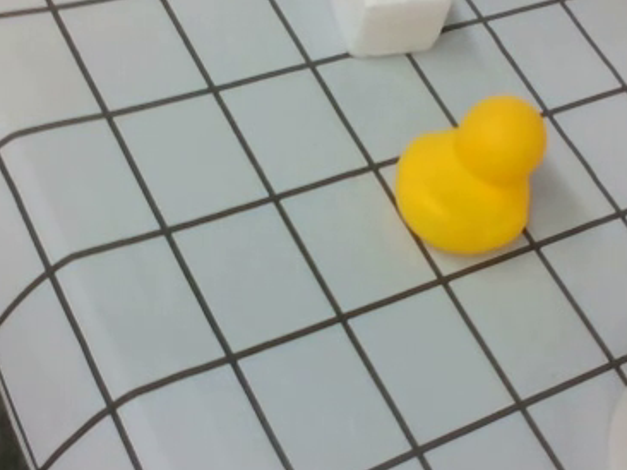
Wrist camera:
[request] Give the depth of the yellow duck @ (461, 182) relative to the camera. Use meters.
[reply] 0.354 meters
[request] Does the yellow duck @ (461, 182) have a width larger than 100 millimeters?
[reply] no
